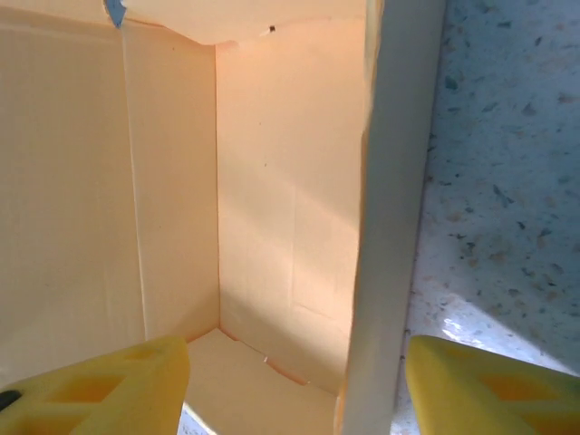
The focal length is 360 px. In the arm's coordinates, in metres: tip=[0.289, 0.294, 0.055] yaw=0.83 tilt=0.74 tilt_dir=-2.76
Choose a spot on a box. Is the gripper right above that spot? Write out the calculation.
Box: pixel (181, 181)
Going straight down, the gripper lands at: (375, 301)
Offset right in the image ≈ -0.087 m
Offset up in the image ≈ 0.041 m
Image right, in the arm's axes = (cos(yaw), sin(yaw)) = (cos(0.83), sin(0.83)) = (0.675, 0.738)
Image up, in the arm's axes = (-sin(yaw), cos(yaw)) = (-0.738, 0.675)
Move = offset right × image right + offset up × image up = -0.087 × (0.675, 0.738) + 0.041 × (-0.738, 0.675) = (-0.089, -0.037) m
New position = tip + move = (0.289, 0.294) + (-0.089, -0.037) = (0.200, 0.257) m
Distance to move = √((-0.089)² + (-0.037)²) = 0.096 m
Lined up (within 0.02 m)? 0.096 ≥ 0.02, so no
